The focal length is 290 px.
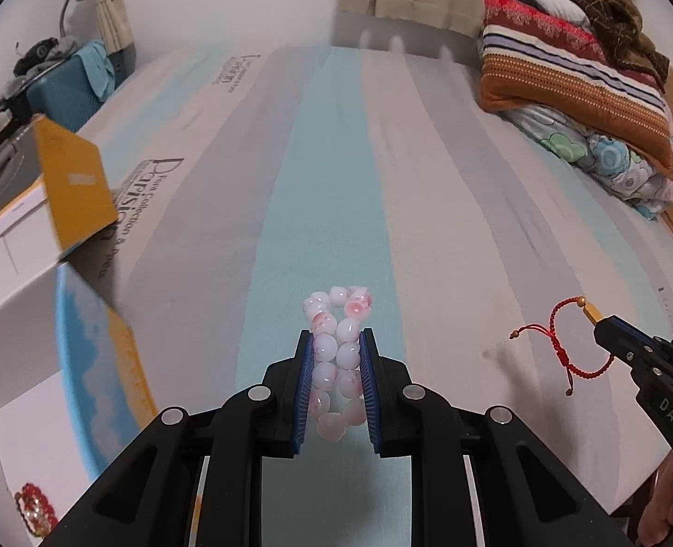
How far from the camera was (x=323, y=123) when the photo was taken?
498 mm

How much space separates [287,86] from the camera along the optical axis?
0.600 meters

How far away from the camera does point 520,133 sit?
24.36 inches

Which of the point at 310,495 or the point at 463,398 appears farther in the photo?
the point at 463,398

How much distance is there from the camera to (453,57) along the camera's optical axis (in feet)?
2.697

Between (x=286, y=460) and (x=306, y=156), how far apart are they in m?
0.407

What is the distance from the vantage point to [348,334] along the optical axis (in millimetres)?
118

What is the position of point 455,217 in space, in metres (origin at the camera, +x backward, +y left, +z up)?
(-0.364, -0.163, 0.076)

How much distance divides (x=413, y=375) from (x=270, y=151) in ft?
1.274

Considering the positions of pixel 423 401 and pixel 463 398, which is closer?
pixel 423 401

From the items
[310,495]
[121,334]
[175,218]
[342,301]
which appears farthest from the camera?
[175,218]

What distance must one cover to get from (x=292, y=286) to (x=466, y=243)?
0.222 m

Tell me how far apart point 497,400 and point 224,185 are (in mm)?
427

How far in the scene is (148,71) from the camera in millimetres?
649

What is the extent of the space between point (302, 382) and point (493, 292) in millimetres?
283

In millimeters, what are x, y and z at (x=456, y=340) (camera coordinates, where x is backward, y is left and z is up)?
(-258, -118, -65)

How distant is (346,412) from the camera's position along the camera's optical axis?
104mm

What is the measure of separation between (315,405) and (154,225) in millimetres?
338

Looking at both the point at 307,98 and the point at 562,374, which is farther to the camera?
the point at 307,98

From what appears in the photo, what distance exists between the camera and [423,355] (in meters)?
0.248

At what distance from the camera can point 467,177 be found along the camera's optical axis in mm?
435

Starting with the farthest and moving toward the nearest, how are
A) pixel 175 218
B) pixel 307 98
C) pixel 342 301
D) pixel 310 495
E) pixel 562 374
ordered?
pixel 307 98 → pixel 175 218 → pixel 562 374 → pixel 310 495 → pixel 342 301

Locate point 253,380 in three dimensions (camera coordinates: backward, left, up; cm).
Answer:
(-22.5, 7.0, -9.1)
